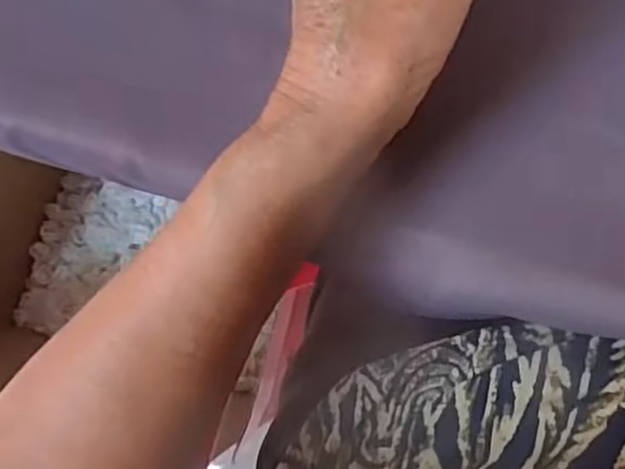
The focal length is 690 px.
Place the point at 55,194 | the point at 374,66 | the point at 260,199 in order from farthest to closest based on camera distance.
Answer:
the point at 55,194 → the point at 260,199 → the point at 374,66

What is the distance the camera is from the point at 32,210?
2.787 ft

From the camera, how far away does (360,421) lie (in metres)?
0.300

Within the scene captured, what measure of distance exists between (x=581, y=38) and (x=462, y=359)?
0.142 meters

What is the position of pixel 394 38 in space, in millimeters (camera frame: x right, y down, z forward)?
(25, -58, 204)

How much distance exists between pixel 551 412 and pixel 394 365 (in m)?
0.077

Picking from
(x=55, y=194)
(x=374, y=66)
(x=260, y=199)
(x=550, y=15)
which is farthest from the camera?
(x=55, y=194)

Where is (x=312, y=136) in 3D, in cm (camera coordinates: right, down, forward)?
(0.2, -3.0, 21.9)

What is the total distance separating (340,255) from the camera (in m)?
0.287

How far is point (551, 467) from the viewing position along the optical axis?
235 mm

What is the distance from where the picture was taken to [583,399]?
0.827 ft

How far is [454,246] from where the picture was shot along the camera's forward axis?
10.45 inches

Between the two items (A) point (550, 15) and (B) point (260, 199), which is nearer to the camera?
(B) point (260, 199)

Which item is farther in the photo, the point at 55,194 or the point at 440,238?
the point at 55,194

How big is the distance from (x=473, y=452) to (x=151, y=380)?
120mm

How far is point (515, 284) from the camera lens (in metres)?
0.263

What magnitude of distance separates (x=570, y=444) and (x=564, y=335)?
2.02 inches

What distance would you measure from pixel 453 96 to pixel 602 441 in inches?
5.66

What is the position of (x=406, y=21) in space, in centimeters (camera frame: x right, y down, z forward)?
(2.9, -6.3, 20.3)

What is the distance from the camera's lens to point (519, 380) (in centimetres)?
26.6

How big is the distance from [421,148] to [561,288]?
0.078 metres

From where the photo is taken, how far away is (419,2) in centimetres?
20.2
